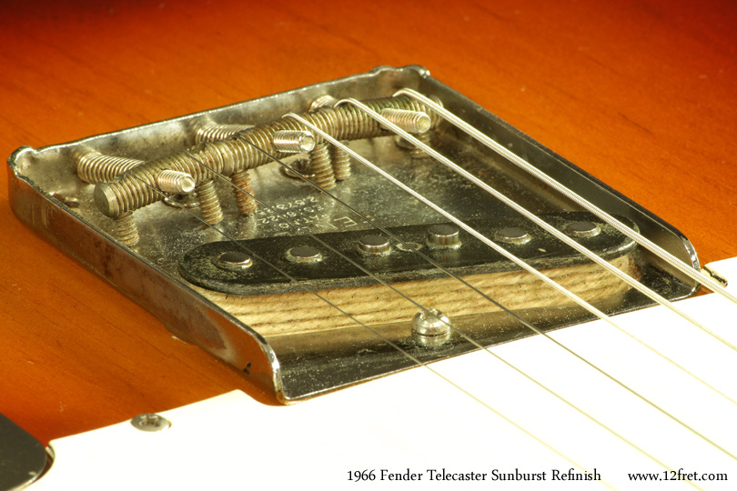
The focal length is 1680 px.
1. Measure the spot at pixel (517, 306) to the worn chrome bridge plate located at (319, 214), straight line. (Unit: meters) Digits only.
0.038
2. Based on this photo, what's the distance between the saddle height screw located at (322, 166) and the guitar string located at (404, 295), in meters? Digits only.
0.046
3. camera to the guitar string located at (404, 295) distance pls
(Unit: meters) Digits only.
0.243
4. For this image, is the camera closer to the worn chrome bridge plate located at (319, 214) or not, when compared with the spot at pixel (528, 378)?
No.
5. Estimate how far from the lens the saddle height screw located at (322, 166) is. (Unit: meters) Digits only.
0.282
